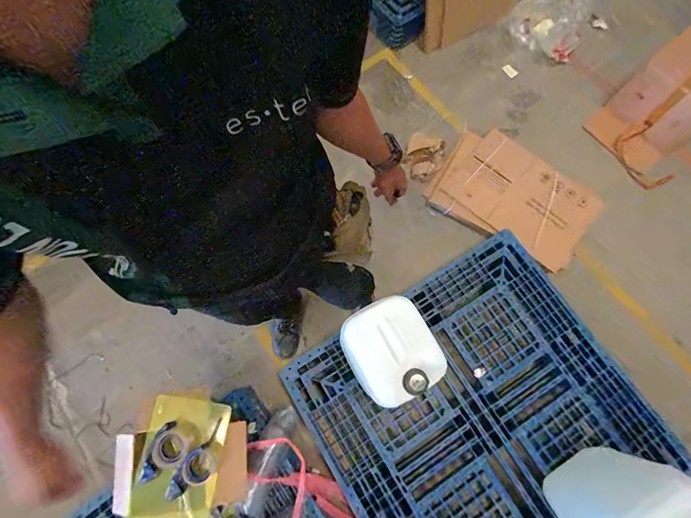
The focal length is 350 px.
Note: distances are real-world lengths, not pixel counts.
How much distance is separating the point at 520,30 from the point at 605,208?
104.0 cm

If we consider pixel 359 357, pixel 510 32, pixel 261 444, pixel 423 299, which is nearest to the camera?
pixel 359 357

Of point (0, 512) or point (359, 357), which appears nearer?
point (359, 357)

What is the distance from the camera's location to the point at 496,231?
1468 mm

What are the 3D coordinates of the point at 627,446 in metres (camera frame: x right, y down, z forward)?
(0.965, 0.641, 1.200)

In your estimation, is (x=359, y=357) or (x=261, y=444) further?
(x=261, y=444)

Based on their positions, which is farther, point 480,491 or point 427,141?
point 427,141

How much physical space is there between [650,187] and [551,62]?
805 millimetres

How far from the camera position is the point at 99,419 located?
1.323m

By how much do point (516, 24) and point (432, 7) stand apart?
495mm

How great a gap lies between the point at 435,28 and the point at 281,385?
1840 millimetres

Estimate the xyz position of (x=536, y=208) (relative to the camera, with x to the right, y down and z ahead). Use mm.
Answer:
(827, -219, 1517)

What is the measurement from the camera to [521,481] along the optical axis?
3.825 ft

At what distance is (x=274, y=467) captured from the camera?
1.169 meters

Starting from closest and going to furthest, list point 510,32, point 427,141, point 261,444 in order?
point 261,444 < point 427,141 < point 510,32

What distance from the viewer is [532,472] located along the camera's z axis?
116.7 cm

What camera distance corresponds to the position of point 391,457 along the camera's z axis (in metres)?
1.205

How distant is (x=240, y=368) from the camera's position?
4.532 ft

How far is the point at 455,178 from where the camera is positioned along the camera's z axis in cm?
157.9

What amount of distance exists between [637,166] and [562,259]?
22.82 inches

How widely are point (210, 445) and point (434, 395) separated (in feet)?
2.474

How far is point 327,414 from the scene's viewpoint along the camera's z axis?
4.053 feet

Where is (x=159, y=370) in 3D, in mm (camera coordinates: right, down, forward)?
(-751, 451, 1417)
